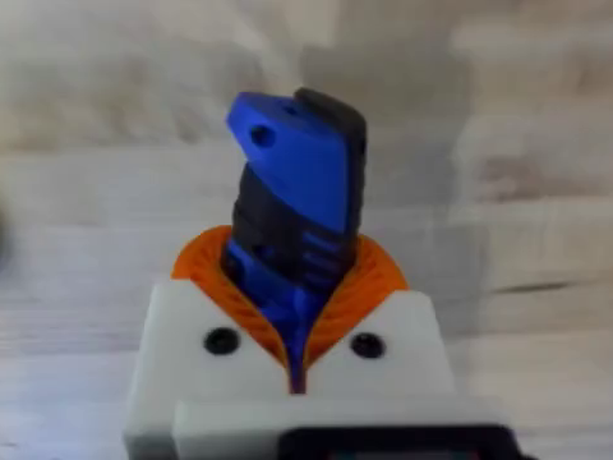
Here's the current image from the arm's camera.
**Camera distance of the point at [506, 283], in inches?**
12 in

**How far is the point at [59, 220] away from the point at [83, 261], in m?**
0.03 m

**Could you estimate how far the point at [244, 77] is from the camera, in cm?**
25 cm

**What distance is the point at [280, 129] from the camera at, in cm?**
15 cm

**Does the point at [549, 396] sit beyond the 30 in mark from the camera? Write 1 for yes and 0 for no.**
0

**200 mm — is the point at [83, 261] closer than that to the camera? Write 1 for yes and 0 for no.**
0

